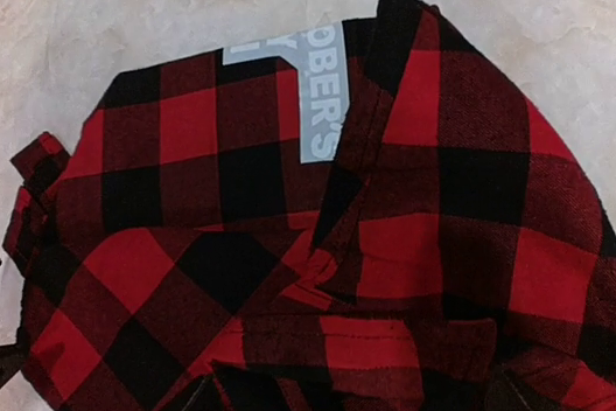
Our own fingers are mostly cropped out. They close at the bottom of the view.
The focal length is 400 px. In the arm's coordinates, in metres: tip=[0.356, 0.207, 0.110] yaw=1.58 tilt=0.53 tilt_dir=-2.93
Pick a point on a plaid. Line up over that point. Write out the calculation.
Plaid: at (354, 287)
Spot straight below the gripper: (367, 351)
Offset right in the picture ~ -0.008 m
Offset up in the picture ~ 0.017 m
Picture right, in the arm's axes = (cos(yaw), sin(yaw)) = (cos(1.58), sin(1.58)) = (-0.009, 1.000)
Picture up, in the arm's axes = (-sin(yaw), cos(yaw)) = (-1.000, -0.009)
Move = offset right * picture right + offset up * picture up = -0.008 * (-0.009, 1.000) + 0.017 * (-1.000, -0.009) = (-0.017, -0.008) m
New position = tip + move = (0.356, 0.207) + (-0.017, -0.008) = (0.339, 0.199) m
Distance to move = sqrt((-0.017)**2 + (-0.008)**2) = 0.019 m
Lined up to begin with (within 0.02 m)? 0.019 < 0.02, so yes
